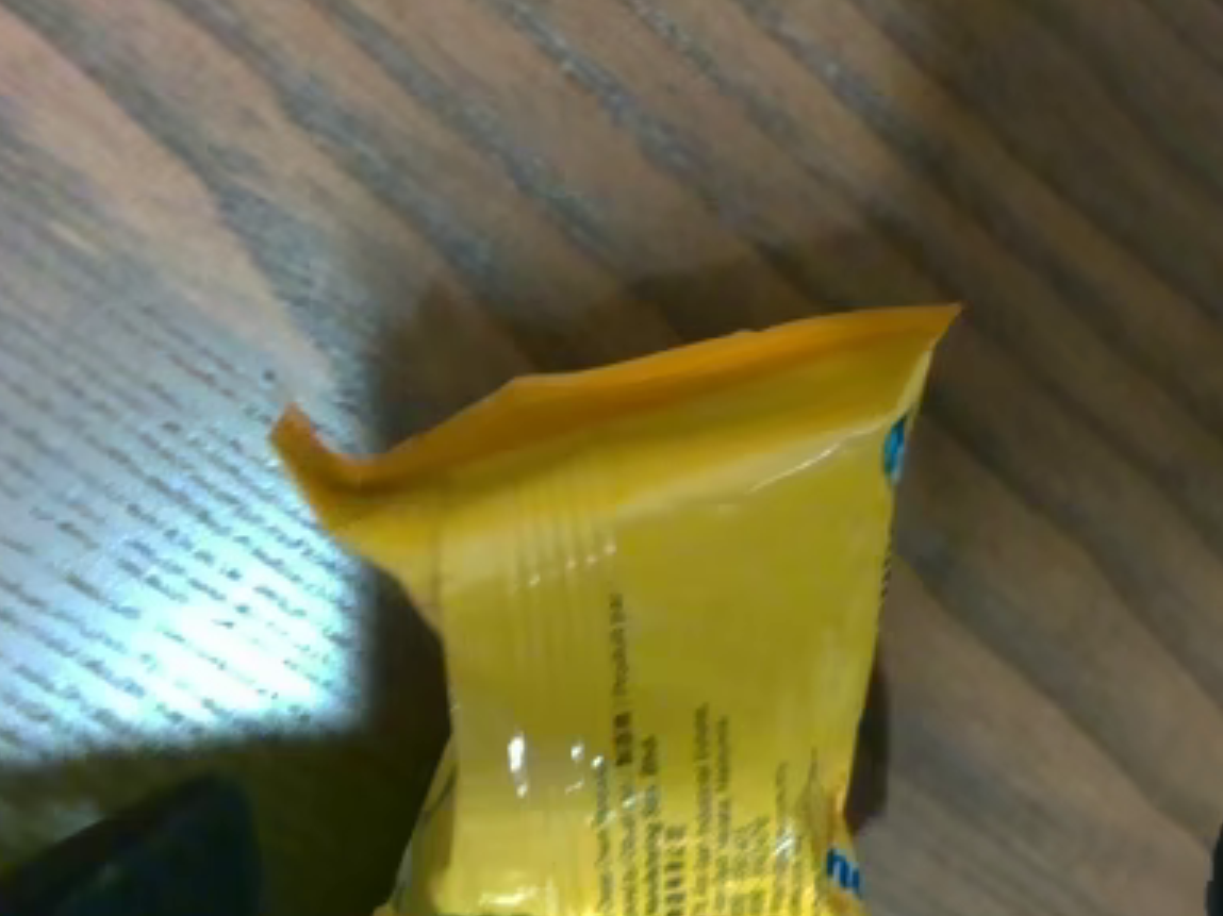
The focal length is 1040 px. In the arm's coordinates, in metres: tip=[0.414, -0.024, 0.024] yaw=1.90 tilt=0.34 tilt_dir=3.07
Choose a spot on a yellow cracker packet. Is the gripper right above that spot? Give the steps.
Yellow cracker packet: at (624, 528)
Going straight down, the gripper lands at: (715, 832)
Offset right in the picture ≈ -0.009 m
Offset up in the picture ≈ 0.029 m
Picture right, in the arm's axes = (cos(yaw), sin(yaw)) = (cos(1.90), sin(1.90)) = (-0.323, 0.946)
Picture up, in the arm's axes = (-sin(yaw), cos(yaw)) = (-0.946, -0.323)
Move = offset right × picture right + offset up × picture up = -0.009 × (-0.323, 0.946) + 0.029 × (-0.946, -0.323) = (-0.025, -0.018) m
Target = tip + move = (0.414, -0.024) + (-0.025, -0.018) = (0.389, -0.042) m
Distance to move = √((-0.025)² + (-0.018)²) = 0.031 m
Lined up (within 0.02 m)? 0.031 ≥ 0.02, so no
